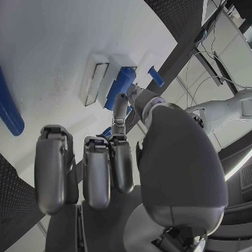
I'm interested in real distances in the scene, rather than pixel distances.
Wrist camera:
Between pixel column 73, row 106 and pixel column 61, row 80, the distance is 4 centimetres.
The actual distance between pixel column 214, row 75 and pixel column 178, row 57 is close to 50 centimetres.
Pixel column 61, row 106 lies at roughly 11 centimetres from the camera.
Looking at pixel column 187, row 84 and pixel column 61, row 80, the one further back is pixel column 187, row 84.
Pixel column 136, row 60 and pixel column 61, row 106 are 13 centimetres apart.
